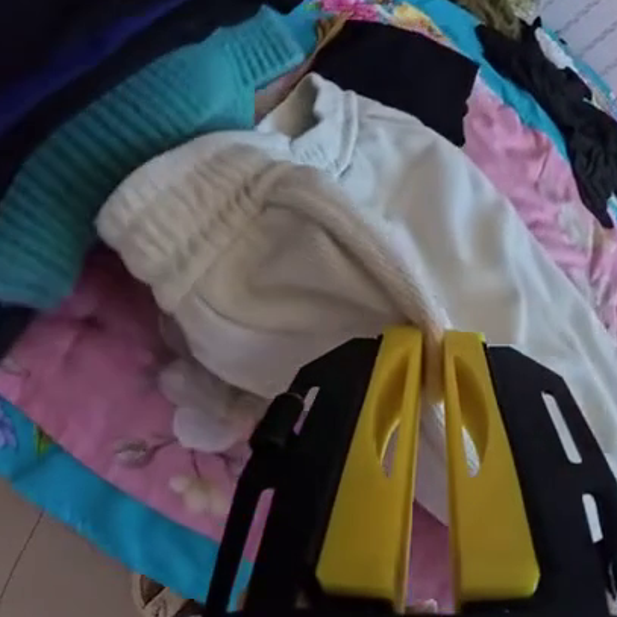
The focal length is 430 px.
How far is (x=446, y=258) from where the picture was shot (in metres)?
0.400

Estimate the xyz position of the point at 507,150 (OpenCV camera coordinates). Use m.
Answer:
(0.335, -0.285, 0.666)

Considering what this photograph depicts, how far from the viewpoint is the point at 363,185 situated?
0.420m

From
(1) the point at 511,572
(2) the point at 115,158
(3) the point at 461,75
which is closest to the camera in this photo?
(1) the point at 511,572

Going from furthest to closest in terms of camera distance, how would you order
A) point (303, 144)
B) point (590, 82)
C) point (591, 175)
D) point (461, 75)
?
point (590, 82) > point (591, 175) > point (461, 75) > point (303, 144)

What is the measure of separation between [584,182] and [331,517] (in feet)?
3.241

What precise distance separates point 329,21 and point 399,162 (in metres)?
0.368

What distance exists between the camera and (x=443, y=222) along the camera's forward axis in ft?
1.360

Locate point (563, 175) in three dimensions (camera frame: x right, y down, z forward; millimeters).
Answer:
(503, -284, 737)

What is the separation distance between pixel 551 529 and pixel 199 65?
0.957ft

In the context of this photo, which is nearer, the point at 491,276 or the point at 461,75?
the point at 491,276

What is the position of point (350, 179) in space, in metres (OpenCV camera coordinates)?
(0.038, -0.128, 0.415)

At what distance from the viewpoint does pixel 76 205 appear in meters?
0.217

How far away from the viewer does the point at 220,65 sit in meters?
0.263

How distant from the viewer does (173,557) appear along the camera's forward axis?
31.0 centimetres

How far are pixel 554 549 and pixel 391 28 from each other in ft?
2.369

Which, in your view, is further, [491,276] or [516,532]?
[491,276]

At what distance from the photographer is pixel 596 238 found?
0.702 meters

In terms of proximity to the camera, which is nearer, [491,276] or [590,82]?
[491,276]

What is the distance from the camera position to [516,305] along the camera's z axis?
1.242 ft

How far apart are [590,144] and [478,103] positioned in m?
0.436

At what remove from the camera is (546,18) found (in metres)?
1.474
